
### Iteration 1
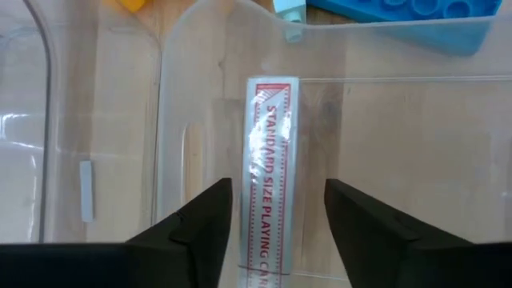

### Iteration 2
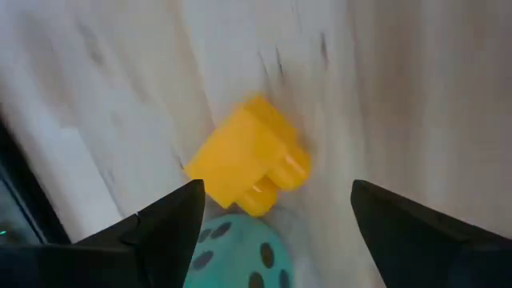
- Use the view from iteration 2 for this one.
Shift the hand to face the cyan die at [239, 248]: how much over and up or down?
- 0.023 m to the left, 0.070 m down
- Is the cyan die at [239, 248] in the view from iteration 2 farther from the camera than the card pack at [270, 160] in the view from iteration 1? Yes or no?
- Yes
